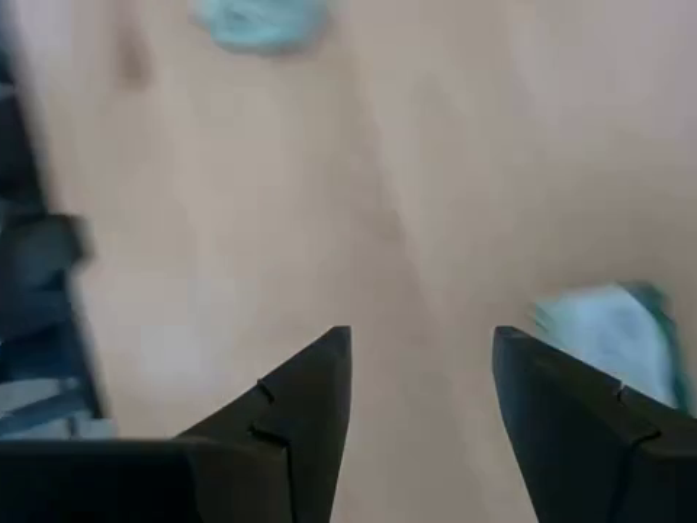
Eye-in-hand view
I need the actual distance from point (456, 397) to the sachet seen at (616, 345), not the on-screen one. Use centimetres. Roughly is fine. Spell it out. Six centimetres.
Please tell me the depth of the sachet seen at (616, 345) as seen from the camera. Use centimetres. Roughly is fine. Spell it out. Thirteen centimetres.
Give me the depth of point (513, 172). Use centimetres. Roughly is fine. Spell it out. Fifteen centimetres.
